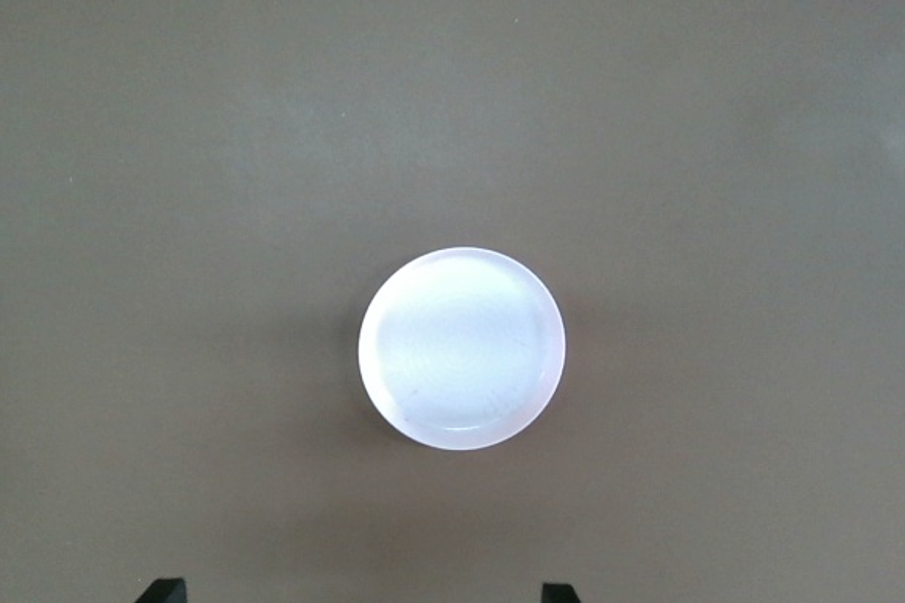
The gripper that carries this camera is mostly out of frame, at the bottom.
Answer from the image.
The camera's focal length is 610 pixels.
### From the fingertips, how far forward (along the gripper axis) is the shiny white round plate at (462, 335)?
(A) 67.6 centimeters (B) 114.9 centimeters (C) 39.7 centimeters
C

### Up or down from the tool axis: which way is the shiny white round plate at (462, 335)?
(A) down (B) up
B

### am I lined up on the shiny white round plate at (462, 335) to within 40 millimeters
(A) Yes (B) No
B

